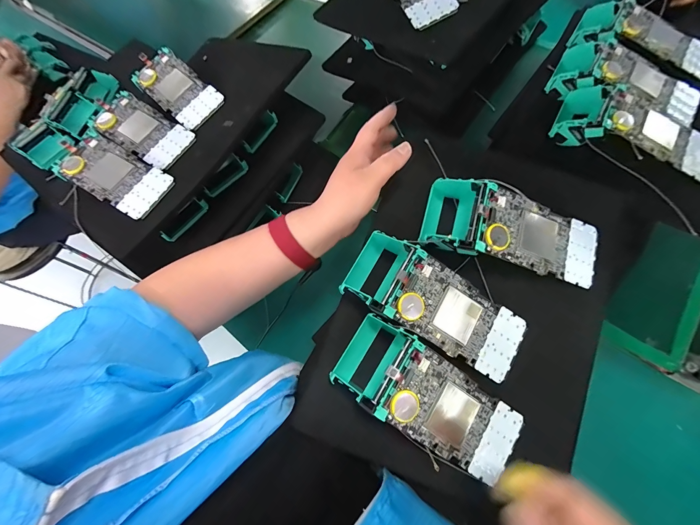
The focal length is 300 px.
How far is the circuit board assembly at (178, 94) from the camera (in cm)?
42.2
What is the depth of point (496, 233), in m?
0.273
